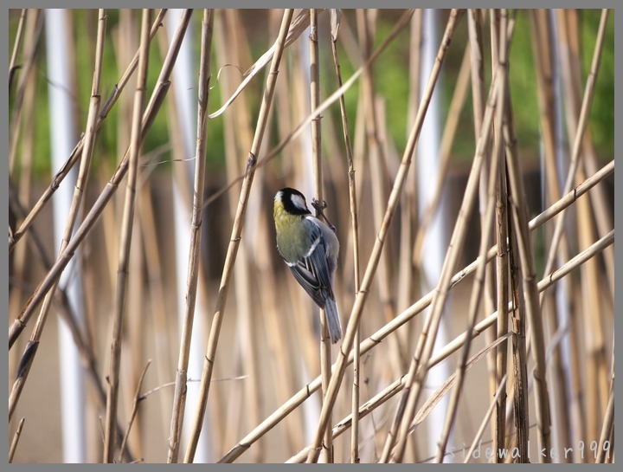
To grasp the broken reed stalk at [319, 196], the gripper must open about 0.007 m.
The actual distance between the broken reed stalk at [319, 196] and the dry reed stem at [195, 238] is close to 0.136 m.
Seen from the camera, the dry reed stem at [195, 238] lies at a depth of 0.803 m.
The 3D distance between the tall beige stalk at [380, 242] and the white vertical pole at [62, 210] comes to 0.577 m.
When the tall beige stalk at [380, 242] and the white vertical pole at [62, 210] are compared by distance to the camera, the closer is the tall beige stalk.
From the viewpoint of this photo, the broken reed stalk at [319, 196] is 0.872 m away.
